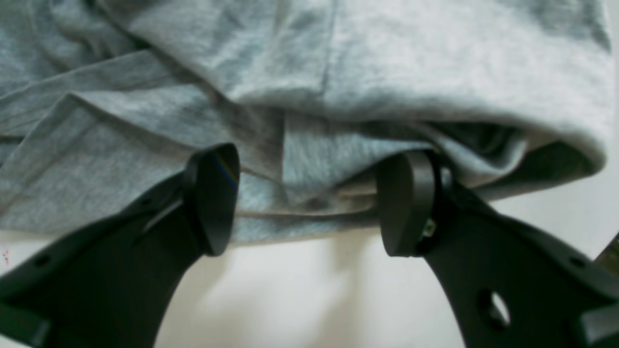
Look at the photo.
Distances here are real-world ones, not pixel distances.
How far would I have to move to get from the spot at pixel 409,305 to the spot at pixel 427,98 in a straight line? No need to be exact.
=> ~131 mm.
From where this photo was taken, how far away is the spot at pixel 257,95? No need to be exact.
=> ~97 mm.
Next: the spot at pixel 484,226 or the spot at pixel 56,29, which is closer to the camera?
=> The spot at pixel 484,226.
Depth reading at the spot at pixel 409,305? No need to be exact.
=> ~158 mm.
For the log: distance between the spot at pixel 484,226 and the spot at pixel 178,158? No need to be exact.
=> ~151 mm.
